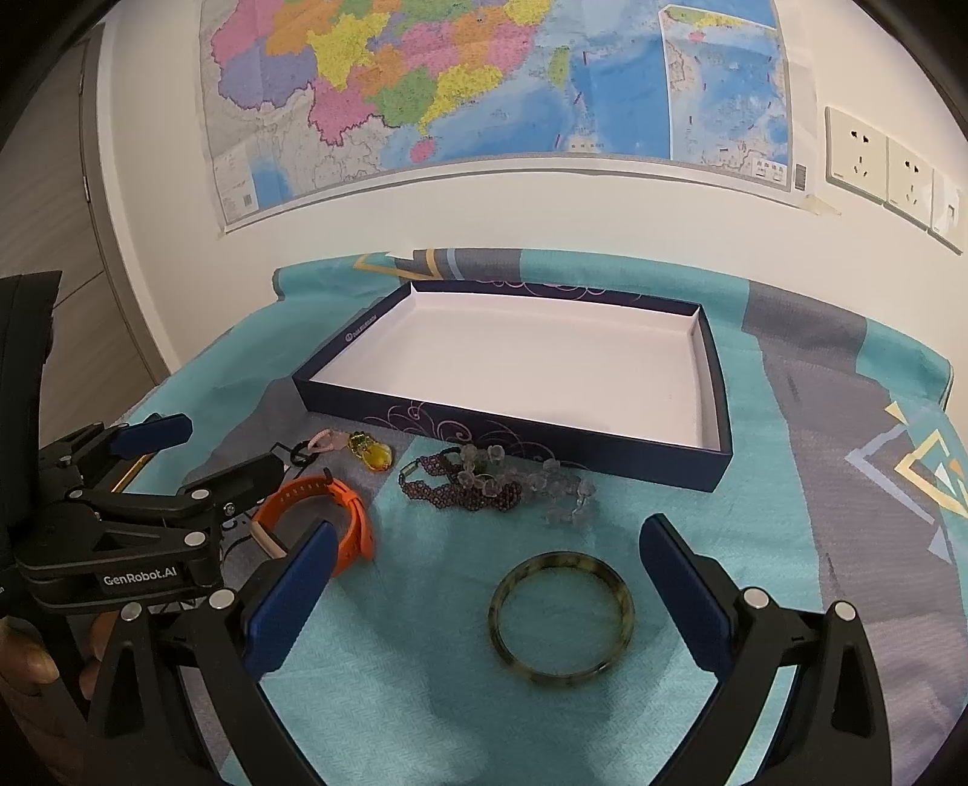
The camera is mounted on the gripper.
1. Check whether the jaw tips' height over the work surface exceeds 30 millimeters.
Yes.
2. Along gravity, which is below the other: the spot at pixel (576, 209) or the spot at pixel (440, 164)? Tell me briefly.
It's the spot at pixel (576, 209).
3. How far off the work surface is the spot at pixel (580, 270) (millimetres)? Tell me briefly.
It's 26 millimeters up.
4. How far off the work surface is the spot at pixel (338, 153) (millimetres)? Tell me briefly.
It's 200 millimeters up.
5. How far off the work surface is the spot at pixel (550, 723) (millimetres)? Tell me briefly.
Its height is 0 millimeters.
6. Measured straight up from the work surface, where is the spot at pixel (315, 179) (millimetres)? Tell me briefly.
Its height is 171 millimeters.
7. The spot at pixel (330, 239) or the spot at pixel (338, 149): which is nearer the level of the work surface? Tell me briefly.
It's the spot at pixel (330, 239).
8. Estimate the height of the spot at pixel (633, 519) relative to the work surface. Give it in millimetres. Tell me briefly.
It's 0 millimeters up.
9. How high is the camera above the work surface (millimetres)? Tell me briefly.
The camera is at 161 millimeters.
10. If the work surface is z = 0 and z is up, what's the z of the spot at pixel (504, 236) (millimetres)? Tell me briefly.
Its height is 56 millimeters.
